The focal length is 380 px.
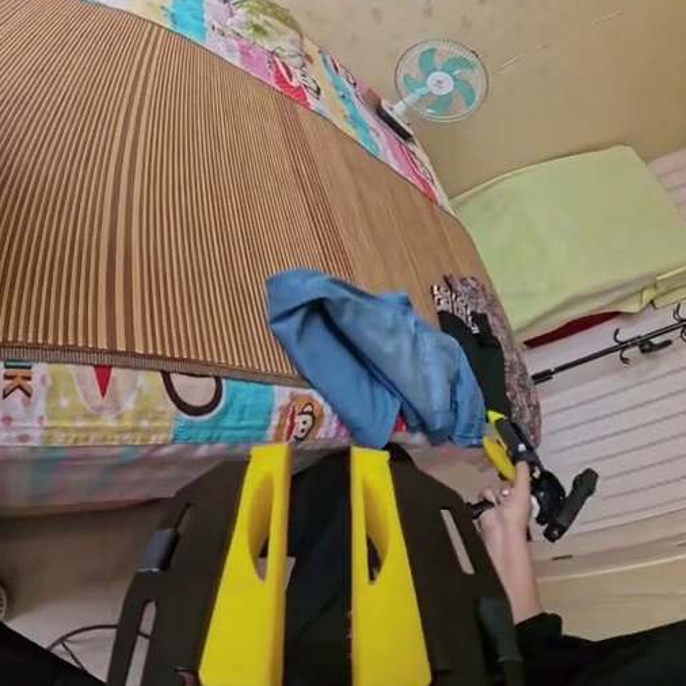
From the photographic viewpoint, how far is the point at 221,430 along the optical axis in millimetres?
375

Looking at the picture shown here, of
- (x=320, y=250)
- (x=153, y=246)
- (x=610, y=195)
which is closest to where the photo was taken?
(x=153, y=246)

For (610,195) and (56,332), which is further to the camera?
(610,195)

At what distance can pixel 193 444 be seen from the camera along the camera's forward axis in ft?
1.166

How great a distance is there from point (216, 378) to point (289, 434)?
121 millimetres

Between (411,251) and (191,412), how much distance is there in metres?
0.741

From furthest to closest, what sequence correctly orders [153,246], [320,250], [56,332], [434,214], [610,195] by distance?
[610,195], [434,214], [320,250], [153,246], [56,332]

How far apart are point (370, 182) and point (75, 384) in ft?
2.898

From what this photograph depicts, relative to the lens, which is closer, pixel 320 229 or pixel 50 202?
pixel 50 202

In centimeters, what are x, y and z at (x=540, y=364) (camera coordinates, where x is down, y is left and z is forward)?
(7.2, -121.2, 221.0)

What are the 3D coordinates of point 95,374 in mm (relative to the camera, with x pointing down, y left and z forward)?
(15, 206, 282)

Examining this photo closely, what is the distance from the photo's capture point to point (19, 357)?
236 mm

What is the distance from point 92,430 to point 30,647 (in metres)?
0.203

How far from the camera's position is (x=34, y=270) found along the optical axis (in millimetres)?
276

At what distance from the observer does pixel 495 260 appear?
2123 mm

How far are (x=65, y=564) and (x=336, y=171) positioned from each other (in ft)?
3.543

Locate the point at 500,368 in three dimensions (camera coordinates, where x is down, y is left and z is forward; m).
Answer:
(0.049, -0.406, 0.949)

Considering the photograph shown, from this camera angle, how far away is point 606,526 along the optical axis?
1.772 m

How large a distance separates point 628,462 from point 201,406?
7.782 ft

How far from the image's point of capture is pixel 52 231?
307mm

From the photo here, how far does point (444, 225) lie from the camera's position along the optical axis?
51.04 inches

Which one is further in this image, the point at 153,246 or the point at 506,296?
the point at 506,296

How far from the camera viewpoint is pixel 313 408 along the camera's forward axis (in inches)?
18.66
